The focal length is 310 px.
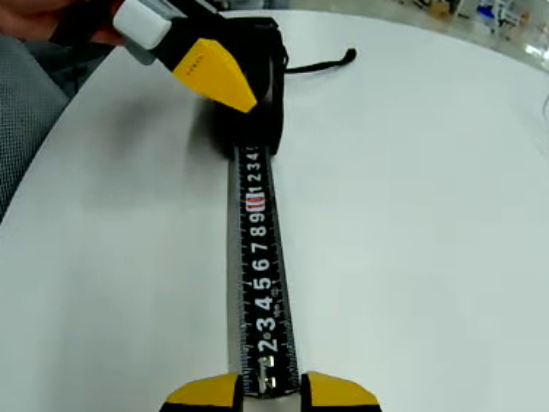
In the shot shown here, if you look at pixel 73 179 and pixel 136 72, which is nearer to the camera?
pixel 73 179

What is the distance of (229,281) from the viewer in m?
0.158

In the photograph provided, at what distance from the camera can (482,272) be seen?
0.165 metres

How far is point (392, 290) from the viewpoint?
0.158 m

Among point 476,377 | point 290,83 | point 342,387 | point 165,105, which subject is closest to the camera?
point 342,387

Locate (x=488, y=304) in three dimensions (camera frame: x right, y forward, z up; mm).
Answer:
(134, 152, -60)

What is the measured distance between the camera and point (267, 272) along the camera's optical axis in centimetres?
13.3

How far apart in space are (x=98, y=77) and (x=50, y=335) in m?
0.290

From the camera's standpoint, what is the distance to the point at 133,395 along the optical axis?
0.116 m

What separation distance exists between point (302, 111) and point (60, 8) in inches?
8.52

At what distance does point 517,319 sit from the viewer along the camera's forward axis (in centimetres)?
14.4

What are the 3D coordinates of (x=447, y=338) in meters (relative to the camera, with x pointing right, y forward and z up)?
(0.096, 0.140, -0.072)

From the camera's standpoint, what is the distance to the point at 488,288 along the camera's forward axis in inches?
6.24

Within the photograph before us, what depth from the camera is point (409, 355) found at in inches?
5.32

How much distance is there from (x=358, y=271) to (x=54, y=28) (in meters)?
0.275

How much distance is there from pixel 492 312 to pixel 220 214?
182 millimetres

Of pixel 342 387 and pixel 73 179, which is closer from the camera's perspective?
pixel 342 387

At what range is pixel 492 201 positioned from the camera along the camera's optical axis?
0.670ft

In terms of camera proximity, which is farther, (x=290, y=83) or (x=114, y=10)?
(x=290, y=83)

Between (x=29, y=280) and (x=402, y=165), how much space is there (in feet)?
0.897

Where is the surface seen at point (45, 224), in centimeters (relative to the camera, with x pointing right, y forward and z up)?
(-15.8, 17.1, -1.1)

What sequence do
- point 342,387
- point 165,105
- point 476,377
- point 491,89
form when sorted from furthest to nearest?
point 491,89, point 165,105, point 476,377, point 342,387

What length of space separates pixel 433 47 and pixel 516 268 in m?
0.389
